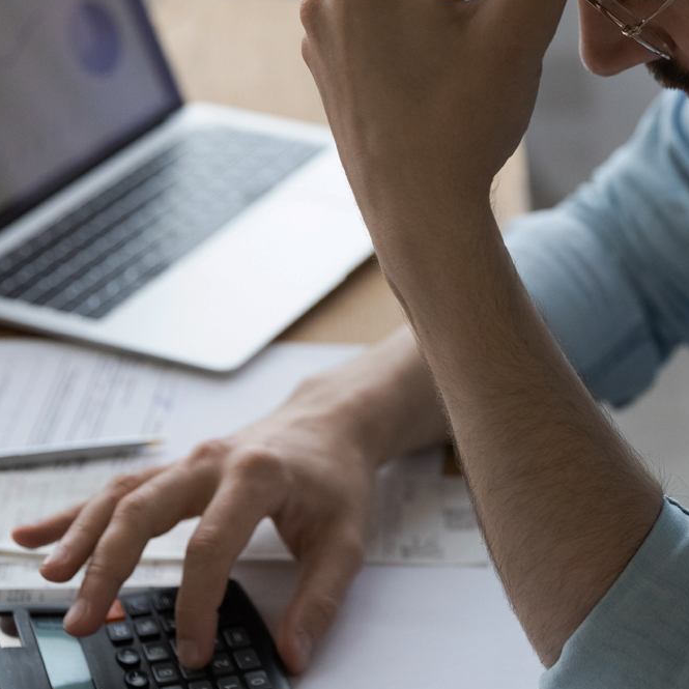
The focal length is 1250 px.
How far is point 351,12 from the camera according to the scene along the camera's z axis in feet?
2.46

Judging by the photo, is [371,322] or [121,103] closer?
[371,322]

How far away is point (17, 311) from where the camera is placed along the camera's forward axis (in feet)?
3.46

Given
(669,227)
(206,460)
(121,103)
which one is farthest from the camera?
(121,103)

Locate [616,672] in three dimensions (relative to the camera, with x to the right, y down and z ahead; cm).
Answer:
(14, 17, 64)

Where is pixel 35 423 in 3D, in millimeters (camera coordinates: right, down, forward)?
(-230, 58, 943)

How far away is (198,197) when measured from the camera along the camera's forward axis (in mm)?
1211

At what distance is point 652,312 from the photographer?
1100 mm

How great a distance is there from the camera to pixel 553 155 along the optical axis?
2.53 meters

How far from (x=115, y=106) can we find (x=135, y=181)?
0.34ft

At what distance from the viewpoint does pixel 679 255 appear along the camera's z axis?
3.51 feet

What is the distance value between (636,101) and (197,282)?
5.15 ft

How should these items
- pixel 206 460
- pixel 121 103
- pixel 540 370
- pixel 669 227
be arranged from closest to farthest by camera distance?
pixel 540 370, pixel 206 460, pixel 669 227, pixel 121 103

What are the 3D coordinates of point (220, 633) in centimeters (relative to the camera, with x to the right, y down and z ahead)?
(-7, 17, 74)

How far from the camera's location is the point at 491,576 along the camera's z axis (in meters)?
0.82

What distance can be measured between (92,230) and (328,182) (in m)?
0.24

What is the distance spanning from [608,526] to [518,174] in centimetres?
66

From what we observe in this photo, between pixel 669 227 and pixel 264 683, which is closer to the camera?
pixel 264 683

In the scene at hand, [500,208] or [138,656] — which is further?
[500,208]

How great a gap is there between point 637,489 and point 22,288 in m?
0.61

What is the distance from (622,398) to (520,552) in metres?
0.46

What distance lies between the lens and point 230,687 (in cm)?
71

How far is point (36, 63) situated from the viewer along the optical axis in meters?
1.20
